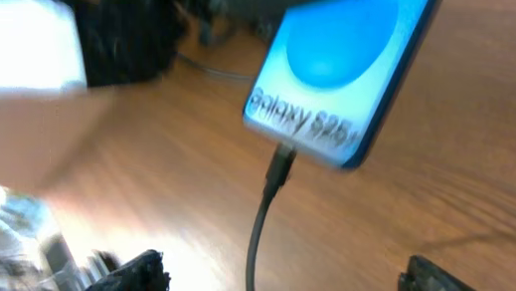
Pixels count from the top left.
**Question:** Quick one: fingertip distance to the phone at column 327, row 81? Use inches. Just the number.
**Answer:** 3.3

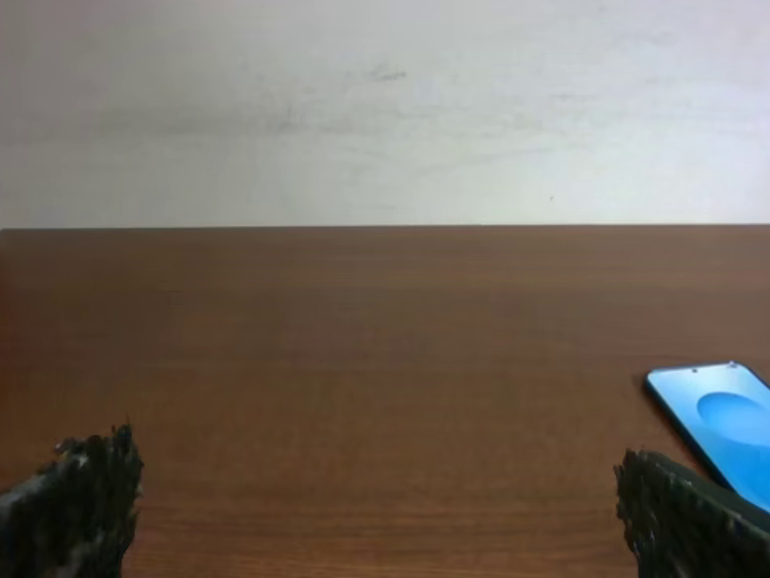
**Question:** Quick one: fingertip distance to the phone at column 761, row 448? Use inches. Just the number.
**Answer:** 12.4

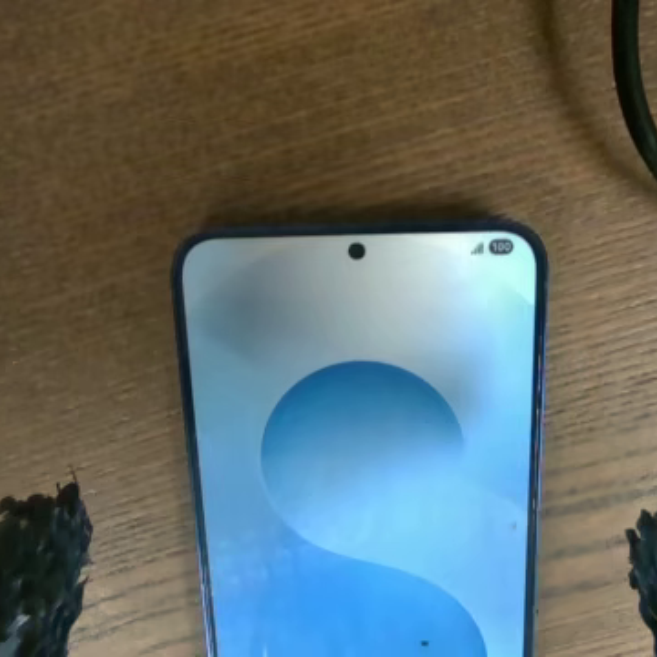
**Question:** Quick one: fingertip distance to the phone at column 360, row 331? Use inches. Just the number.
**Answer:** 1.8

